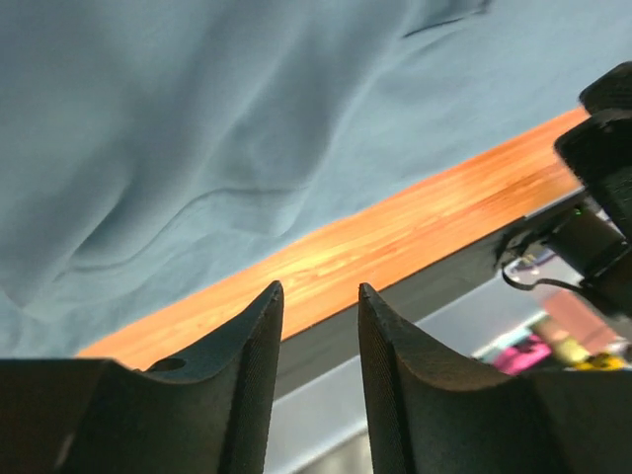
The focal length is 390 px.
Which is more close to camera, the surface at x=611, y=274 or the surface at x=275, y=256? The surface at x=275, y=256
Tell me how far into the scene the surface at x=270, y=149 sits, measured from the camera. Report lengths in cm. Round it. Write numbers in words. Seventeen centimetres
Depth reading at the surface at x=94, y=34 in cm? Round it. Write numbers in words. Eleven centimetres
What depth would a depth sensor at the camera report for the surface at x=298, y=448 in cm? Round it. Write numbers in words. Sixty-three centimetres
From where this photo was taken, how far away is the surface at x=39, y=127 in cm? Round it. Write numbers in words. Twelve centimetres
How far away does the surface at x=119, y=207 sit from the point where this was shot in cm? Round it. Write numbers in words. Fifteen centimetres
